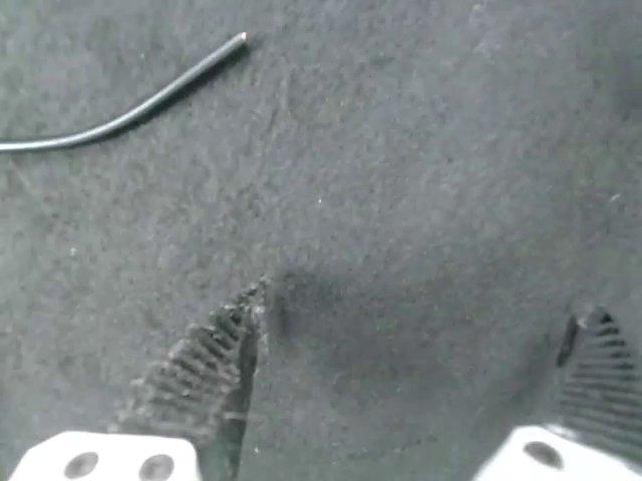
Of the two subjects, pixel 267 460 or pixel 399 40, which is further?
pixel 267 460

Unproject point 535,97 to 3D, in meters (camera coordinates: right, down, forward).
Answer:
(0.059, -0.037, 0.123)

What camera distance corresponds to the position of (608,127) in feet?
0.41

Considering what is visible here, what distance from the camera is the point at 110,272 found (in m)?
0.13

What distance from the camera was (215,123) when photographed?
4.76 inches

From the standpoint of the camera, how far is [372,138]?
123 mm

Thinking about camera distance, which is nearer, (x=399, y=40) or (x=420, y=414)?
(x=399, y=40)

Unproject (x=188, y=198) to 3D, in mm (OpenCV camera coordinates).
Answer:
(-35, -9, 125)

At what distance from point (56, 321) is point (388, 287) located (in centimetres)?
9.6

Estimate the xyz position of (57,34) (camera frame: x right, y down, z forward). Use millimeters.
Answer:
(-65, -50, 115)

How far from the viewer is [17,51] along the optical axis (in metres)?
0.12

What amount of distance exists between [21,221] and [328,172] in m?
0.09

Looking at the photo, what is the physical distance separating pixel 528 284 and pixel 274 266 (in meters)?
0.07

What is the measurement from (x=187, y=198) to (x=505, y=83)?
3.58 inches

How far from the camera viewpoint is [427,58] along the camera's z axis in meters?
0.12

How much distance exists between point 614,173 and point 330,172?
0.262ft

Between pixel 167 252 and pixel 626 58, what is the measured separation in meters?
0.14

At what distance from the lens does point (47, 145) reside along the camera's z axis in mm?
120

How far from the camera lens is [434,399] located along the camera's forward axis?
0.14 m

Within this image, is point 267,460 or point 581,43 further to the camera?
point 267,460

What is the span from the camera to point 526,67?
4.78 inches
